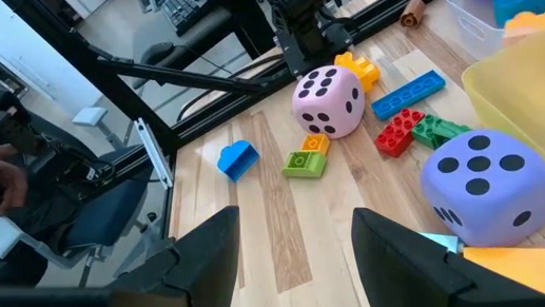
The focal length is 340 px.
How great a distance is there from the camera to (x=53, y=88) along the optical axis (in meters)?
3.651

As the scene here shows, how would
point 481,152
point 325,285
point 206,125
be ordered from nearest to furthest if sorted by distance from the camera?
point 481,152
point 325,285
point 206,125

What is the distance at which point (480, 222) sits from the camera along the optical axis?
0.276 meters

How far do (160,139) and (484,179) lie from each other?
1.975ft

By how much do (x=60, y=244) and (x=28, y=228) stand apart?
0.134m

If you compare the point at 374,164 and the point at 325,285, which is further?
the point at 374,164

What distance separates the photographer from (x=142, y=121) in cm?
67.9

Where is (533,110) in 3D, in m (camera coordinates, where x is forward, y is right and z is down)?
(0.384, 0.290, -0.048)

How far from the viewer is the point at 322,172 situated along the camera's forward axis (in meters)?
0.484

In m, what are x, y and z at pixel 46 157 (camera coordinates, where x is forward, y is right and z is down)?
(0.662, -0.444, 0.008)

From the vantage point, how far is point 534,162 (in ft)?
0.884

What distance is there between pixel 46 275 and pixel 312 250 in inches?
62.42

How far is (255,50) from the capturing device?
1.074 m

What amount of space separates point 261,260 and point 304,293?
0.263 ft

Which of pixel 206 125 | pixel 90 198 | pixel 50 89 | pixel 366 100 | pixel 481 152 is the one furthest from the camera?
pixel 50 89

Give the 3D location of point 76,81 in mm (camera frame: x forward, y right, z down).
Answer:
(3667, -2120, -774)

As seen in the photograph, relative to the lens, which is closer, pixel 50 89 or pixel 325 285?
pixel 325 285

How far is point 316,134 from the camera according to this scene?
513 millimetres

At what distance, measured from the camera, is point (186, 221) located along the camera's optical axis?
0.573m

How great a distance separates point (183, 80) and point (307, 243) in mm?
392

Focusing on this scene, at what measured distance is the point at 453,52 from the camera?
0.506 metres

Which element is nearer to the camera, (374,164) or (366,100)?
(374,164)

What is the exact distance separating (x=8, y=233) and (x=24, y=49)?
3.115m
